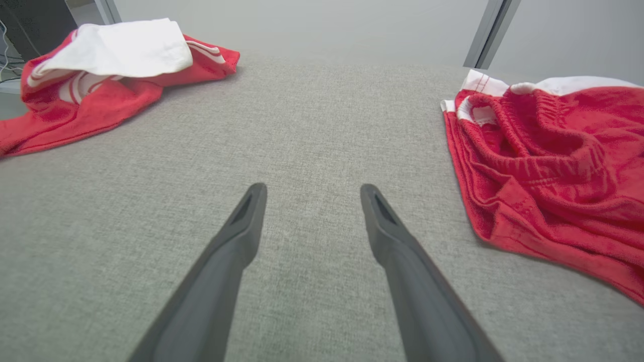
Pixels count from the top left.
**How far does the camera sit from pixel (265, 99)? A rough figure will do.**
I'd estimate 24 centimeters.

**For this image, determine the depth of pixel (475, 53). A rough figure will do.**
57 centimeters or so.

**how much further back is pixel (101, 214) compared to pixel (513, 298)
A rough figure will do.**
Just about 3 centimeters.

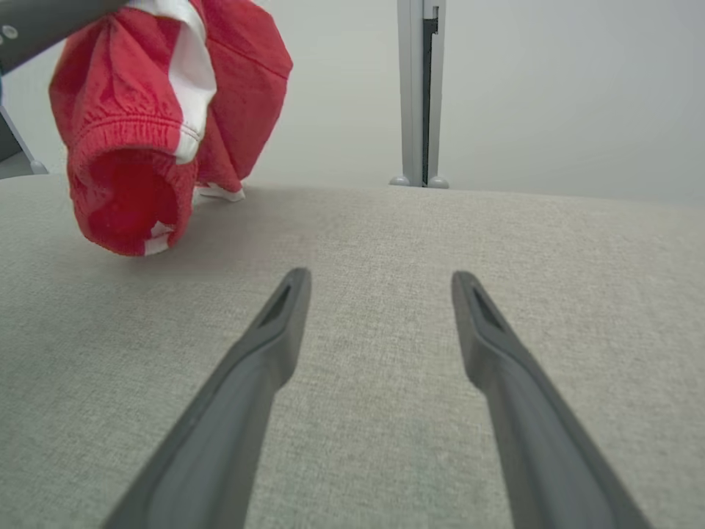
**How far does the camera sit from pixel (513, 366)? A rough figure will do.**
I'd estimate 7 centimeters.

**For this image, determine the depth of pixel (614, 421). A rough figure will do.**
14 centimeters or so.

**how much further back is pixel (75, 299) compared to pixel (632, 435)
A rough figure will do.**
Just about 11 centimeters.

